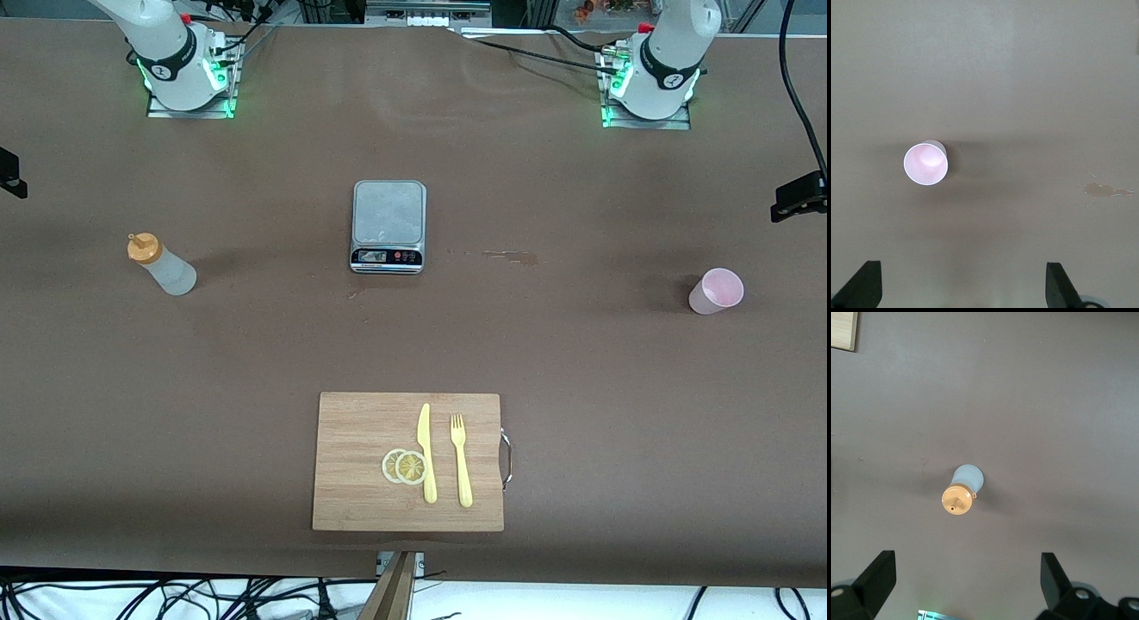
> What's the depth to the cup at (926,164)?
Roughly 57 cm.
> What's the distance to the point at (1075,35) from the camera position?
About 52 cm.
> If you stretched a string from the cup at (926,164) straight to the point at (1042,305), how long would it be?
~46 cm
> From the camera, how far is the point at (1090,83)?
Its depth is about 54 cm.
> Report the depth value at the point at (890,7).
It's roughly 49 cm from the lens.
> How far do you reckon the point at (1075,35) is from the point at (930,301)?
It's about 67 cm.
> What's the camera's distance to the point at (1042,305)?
Looks like 68 cm.
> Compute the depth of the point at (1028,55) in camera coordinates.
Its depth is about 53 cm.
